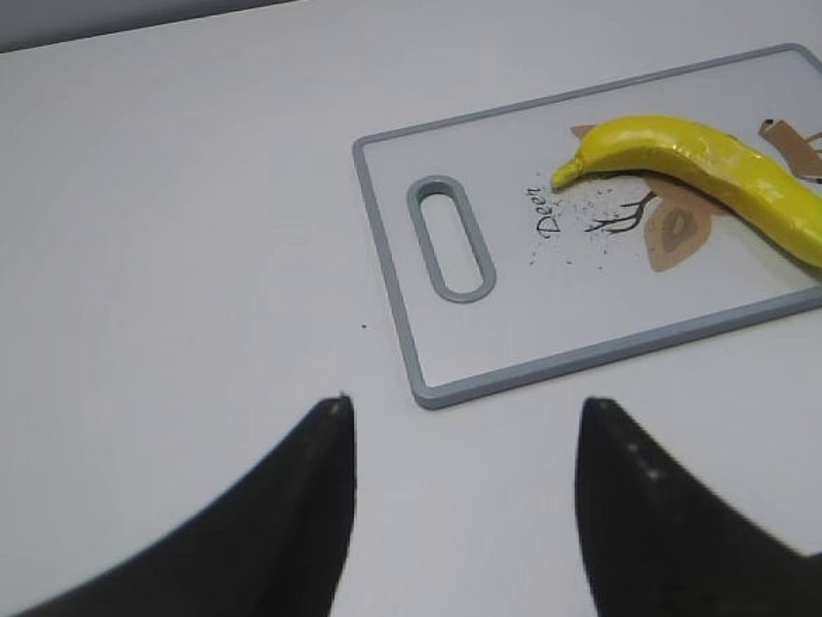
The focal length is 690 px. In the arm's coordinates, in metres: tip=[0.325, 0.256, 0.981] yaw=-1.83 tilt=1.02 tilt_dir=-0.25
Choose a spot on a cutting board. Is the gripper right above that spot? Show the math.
Cutting board: at (422, 330)
Going straight down, the gripper lands: below the picture
Gap right in the picture ≈ -0.025 m
Gap up in the picture ≈ 0.168 m
Picture right, in the arm's axes = (cos(yaw), sin(yaw)) = (cos(-1.83), sin(-1.83)) = (-0.256, -0.967)
Picture up, in the arm's axes = (-sin(yaw), cos(yaw)) = (0.967, -0.256)
Move = gap right × picture right + gap up × picture up = -0.025 × (-0.256, -0.967) + 0.168 × (0.967, -0.256) = (0.169, -0.019) m
Goal = tip + move = (0.325, 0.256) + (0.169, -0.019) = (0.494, 0.237) m
Distance to move = √(0.169² + (-0.019)²) = 0.170 m
Lined up (within 0.02 m)? 0.170 ≥ 0.02, so no
